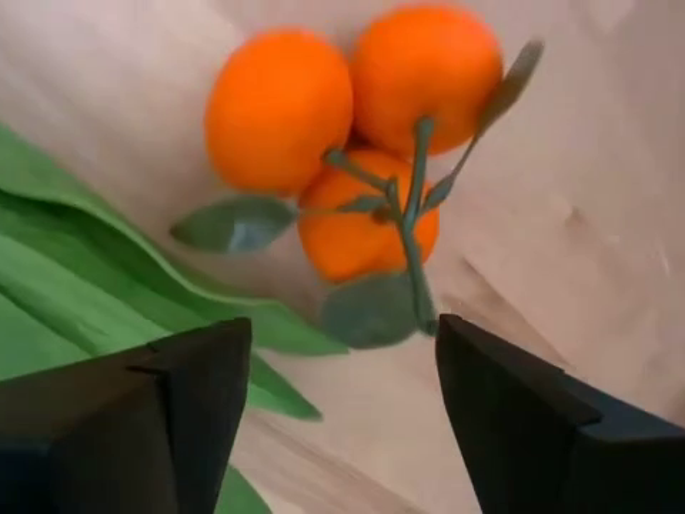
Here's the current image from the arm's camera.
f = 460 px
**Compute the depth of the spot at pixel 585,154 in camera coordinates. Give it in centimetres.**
18.8

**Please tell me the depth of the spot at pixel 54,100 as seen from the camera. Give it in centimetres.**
12.0

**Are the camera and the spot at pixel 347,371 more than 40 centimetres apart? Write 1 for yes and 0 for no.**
0

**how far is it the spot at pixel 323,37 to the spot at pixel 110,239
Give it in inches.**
3.5

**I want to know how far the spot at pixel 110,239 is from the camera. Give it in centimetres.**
13.0

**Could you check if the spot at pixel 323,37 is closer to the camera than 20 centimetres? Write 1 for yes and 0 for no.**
1

